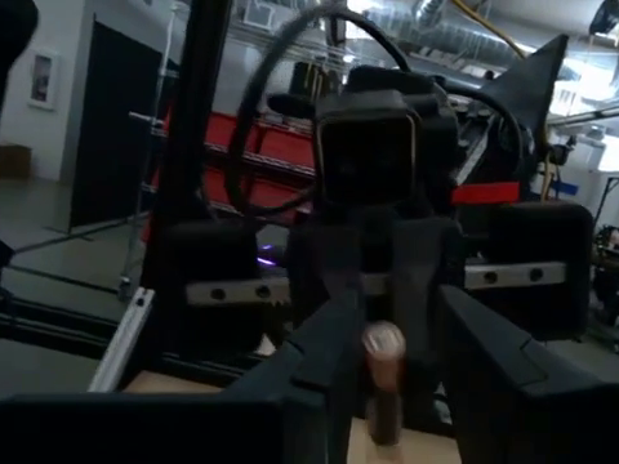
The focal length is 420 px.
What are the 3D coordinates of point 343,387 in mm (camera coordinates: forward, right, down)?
(79, 7, 30)

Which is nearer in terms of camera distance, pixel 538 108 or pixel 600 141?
pixel 538 108

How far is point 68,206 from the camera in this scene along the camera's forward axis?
321.6 centimetres

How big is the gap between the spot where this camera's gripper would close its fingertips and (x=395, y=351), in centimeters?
1.3

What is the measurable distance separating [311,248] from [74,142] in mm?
3455

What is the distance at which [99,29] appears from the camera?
294.7 cm

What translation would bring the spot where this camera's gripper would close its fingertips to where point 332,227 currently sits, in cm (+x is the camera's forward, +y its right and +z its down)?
(6.6, -1.1, -2.1)

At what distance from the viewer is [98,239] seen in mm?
3341

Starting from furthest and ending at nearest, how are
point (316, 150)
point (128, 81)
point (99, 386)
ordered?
1. point (128, 81)
2. point (99, 386)
3. point (316, 150)

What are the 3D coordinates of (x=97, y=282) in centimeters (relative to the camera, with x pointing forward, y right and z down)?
(258.1, -124.0, 30.0)

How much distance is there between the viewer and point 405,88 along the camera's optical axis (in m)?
0.237

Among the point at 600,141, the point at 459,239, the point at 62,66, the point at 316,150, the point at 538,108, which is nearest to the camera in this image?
the point at 459,239

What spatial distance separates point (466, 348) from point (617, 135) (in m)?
5.687

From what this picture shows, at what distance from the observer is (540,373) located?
0.059 m

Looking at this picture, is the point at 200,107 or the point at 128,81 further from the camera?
the point at 128,81

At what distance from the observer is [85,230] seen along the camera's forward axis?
331.3 centimetres

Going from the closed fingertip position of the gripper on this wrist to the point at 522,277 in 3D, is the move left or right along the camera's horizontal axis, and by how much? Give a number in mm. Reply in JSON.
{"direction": "right", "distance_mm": 73}

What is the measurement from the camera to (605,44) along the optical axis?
3.460m

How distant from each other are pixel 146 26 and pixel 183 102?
3.467 metres

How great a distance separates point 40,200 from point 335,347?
4.519m

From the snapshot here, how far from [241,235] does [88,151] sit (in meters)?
3.354

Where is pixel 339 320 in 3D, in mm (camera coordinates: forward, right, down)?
(85, 6, 18)

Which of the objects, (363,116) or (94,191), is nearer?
(363,116)

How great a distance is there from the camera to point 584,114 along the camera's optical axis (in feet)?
13.294

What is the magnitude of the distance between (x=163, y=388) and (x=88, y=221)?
10.303ft

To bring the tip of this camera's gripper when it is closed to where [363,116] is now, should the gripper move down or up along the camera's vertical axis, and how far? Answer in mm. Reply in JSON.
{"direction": "up", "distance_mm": 70}

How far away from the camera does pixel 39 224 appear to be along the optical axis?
329.2 centimetres
